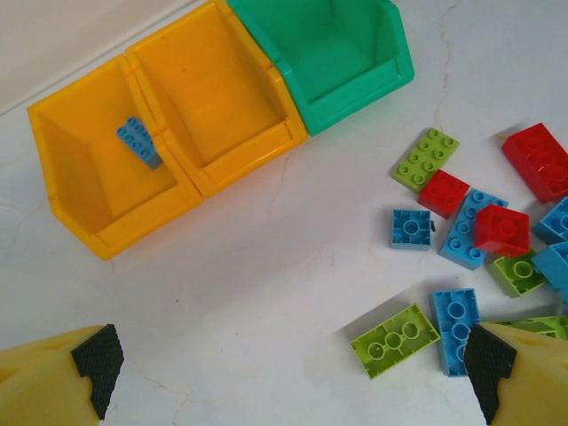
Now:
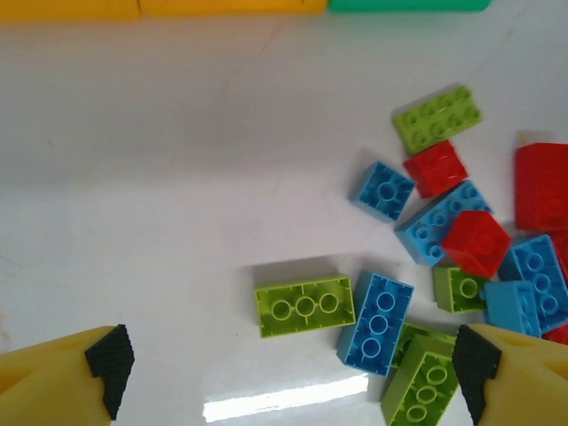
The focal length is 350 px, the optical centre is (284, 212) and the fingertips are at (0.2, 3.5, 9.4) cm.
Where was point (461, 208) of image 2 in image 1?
[476, 211]
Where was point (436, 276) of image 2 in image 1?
[492, 273]
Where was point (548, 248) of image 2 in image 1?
out of view
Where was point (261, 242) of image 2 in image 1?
[341, 306]
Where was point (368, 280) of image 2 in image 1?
[433, 299]
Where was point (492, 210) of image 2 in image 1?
[505, 201]
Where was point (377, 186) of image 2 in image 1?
[402, 227]
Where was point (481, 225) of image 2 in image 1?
[492, 216]
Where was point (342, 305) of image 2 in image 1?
[422, 328]
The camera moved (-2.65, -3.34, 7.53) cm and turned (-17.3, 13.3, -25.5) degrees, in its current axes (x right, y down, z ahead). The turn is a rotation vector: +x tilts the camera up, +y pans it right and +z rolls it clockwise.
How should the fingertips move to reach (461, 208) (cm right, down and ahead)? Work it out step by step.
Same point in image 1: (476, 211)
Lens distortion: small
With the camera's turn undone = (476, 211) rotated by (17.3, -13.3, 25.5) degrees = (390, 171)
Shift in x = 390 − 461 = -71 px
Pixels from centre = 390 − 284 = 106 px
Depth = (focal length × move right − pixels from centre × move ahead) ÷ shift = (350 × (-2.65) − 106 × 7.53) ÷ (-71) = (-927.5 − 798.18) ÷ (-71) = -1725.68 ÷ (-71) = 24.3 cm
Right of the camera = (x − centre x) × depth ÷ focal length = (461 − 284) × 24.3 ÷ 350 = 12.3 cm
Down from the camera = (y − centre y) × depth ÷ focal length = (208 − 212) × 24.3 ÷ 350 = -0.3 cm
Offset = (right, down, depth) − fingertips = (12.3, -0.3, 24.3) − (0.2, 3.5, 9.4) = (12.1, -3.8, 14.9) cm
Between the fingers? no
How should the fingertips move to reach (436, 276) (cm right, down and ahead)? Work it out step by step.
Same point in image 1: (492, 273)
Lens distortion: small
With the camera's turn undone = (492, 273) rotated by (17.3, -13.3, 25.5) degrees = (373, 226)
Shift in x = 373 − 436 = -63 px
Pixels from centre = 373 − 284 = 89 px
Depth = (focal length × move right − pixels from centre × move ahead) ÷ shift = (350 × (-2.65) − 89 × 7.53) ÷ (-63) = (-927.5 − 670.17) ÷ (-63) = -1597.67 ÷ (-63) = 25.4 cm
Right of the camera = (x − centre x) × depth ÷ focal length = (436 − 284) × 25.4 ÷ 350 = 11.0 cm
Down from the camera = (y − centre y) × depth ÷ focal length = (276 − 212) × 25.4 ÷ 350 = 4.6 cm
Offset = (right, down, depth) − fingertips = (11.0, 4.6, 25.4) − (0.2, 3.5, 9.4) = (10.8, 1.1, 16.0) cm
Between the fingers? no
